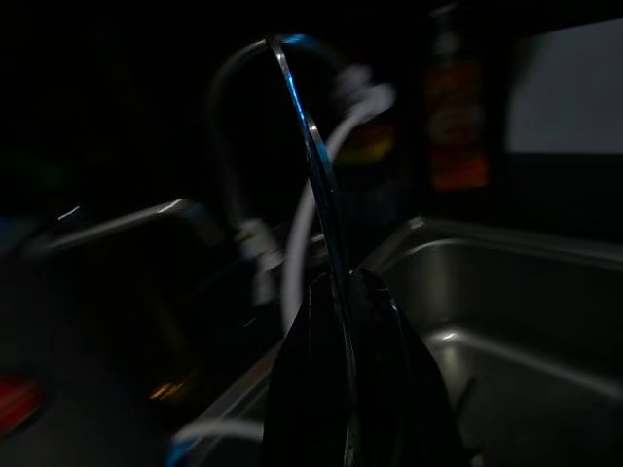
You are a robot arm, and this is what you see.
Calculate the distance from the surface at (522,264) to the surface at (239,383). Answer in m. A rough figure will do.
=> 0.41
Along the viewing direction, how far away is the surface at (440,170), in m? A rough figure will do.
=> 0.64
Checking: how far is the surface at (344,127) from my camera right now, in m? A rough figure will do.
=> 0.41
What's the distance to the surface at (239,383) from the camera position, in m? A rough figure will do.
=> 0.45
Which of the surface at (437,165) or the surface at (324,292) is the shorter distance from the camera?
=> surface at (324,292)
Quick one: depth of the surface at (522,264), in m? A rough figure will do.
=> 0.55
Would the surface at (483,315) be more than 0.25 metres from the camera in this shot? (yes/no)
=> Yes.
